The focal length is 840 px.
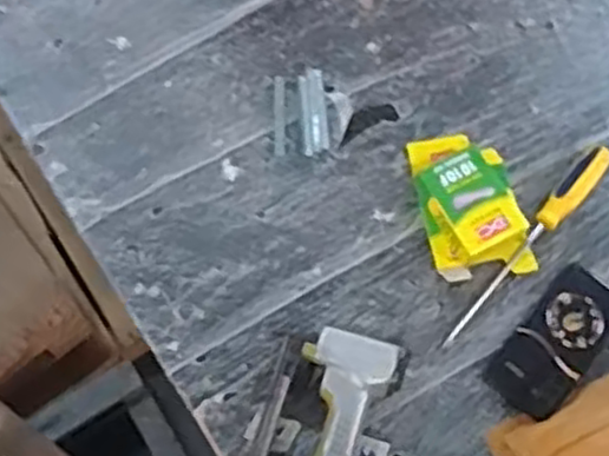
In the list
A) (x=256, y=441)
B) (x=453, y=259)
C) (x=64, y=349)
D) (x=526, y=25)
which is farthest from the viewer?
(x=64, y=349)

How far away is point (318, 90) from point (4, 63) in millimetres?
373

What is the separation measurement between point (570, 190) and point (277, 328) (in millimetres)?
355

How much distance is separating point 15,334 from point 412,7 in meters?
0.861

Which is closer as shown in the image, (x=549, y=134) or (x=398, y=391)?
(x=398, y=391)

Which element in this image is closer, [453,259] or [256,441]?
[256,441]

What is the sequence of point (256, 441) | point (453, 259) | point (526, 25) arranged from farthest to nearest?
1. point (526, 25)
2. point (453, 259)
3. point (256, 441)

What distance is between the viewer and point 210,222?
92.9cm

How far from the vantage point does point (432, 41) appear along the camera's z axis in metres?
1.014

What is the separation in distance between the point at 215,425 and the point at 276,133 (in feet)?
1.085

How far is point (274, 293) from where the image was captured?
2.970 feet

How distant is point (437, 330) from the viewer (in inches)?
35.38

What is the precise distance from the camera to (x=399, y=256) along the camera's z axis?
36.36 inches

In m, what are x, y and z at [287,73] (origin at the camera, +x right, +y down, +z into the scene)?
(-0.020, -0.181, 0.986)

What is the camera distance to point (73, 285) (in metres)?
1.604

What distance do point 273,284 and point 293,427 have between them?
0.495 feet

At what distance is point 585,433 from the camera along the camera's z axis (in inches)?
30.39

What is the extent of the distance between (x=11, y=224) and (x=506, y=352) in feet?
3.263

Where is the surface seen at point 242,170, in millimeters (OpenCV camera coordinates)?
(-70, -65, 947)

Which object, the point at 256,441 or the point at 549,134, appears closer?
the point at 256,441

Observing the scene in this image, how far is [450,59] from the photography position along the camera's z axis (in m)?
1.007

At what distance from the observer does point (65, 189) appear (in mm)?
938

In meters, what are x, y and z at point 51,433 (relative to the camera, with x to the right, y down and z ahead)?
(-0.436, 0.354, 1.453)
